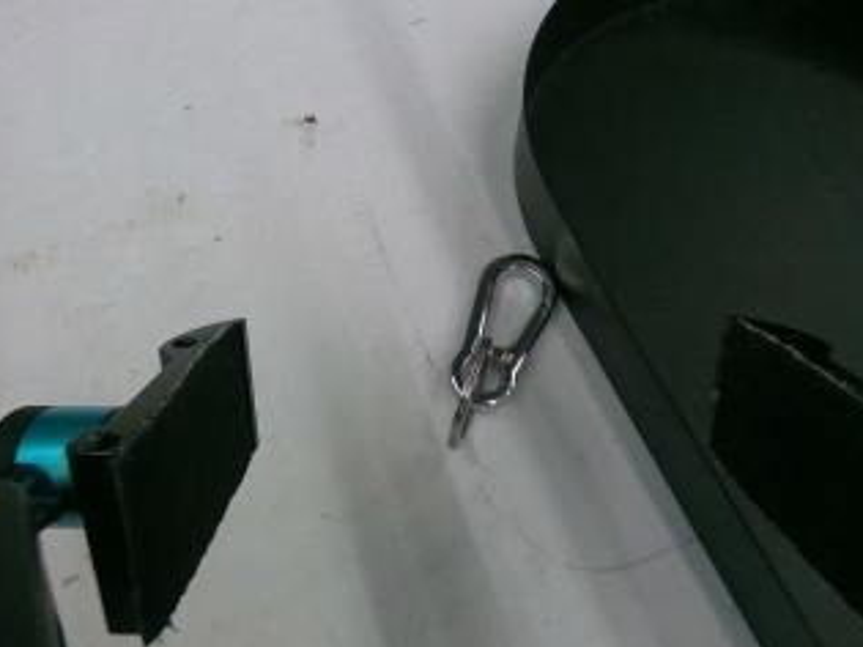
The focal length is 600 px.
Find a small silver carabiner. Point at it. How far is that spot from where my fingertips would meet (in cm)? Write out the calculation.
Where the fingertips would meet: at (465, 363), depth ≈ 11.2 cm
Small silver carabiner: at (505, 357), depth ≈ 16.9 cm
Ahead = object depth - fingertip depth = 16.9 - 11.2 = 5.7 cm
Right of the fingertips ≈ 1.6 cm
Down from the fingertips ≈ 0.2 cm
Distance = sqrt(ahead^2 + right^2 + down^2) = sqrt(5.7^2 + 1.6^2 + 0.2^2) = 5.9 cm
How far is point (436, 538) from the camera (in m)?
0.155
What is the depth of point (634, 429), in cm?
16.4
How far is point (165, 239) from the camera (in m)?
0.189
